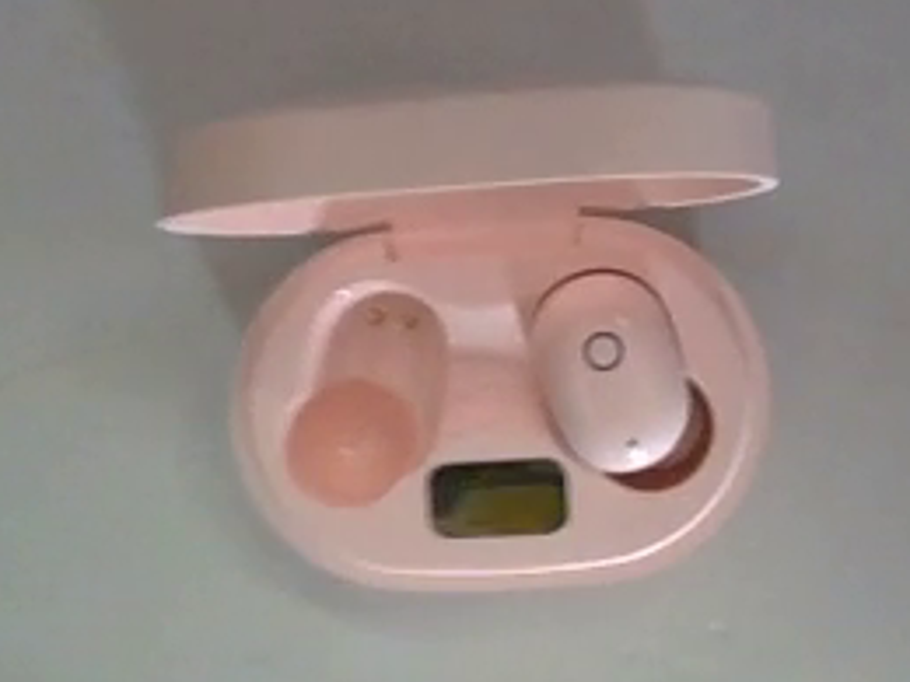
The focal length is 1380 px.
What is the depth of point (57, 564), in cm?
17.7
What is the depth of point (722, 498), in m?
0.151
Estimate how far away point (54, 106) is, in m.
0.170
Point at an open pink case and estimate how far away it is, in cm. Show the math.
Position in the image: (495, 498)
Edges: (243, 354), (750, 325)
Size in pixels = sqrt((750 - 243)^2 + (354 - 325)^2) = 508 px
True size ≈ 5.7 cm
Depth = focal length * true size / size in pixels = 1380 * 5.7 / 508 = 15.5 cm
